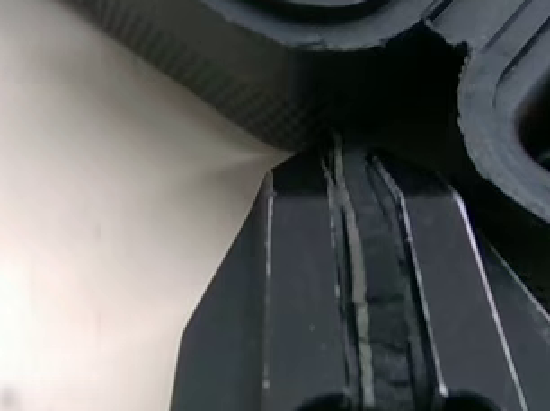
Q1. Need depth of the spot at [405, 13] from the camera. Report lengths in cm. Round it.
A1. 8cm.

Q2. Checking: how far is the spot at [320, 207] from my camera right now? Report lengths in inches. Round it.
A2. Maybe 3in.

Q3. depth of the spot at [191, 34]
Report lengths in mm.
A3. 87mm from the camera.

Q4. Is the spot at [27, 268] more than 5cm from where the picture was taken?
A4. yes

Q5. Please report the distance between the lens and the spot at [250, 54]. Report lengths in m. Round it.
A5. 0.08m.

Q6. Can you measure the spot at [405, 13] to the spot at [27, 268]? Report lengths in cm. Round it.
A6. Somewhere around 6cm.

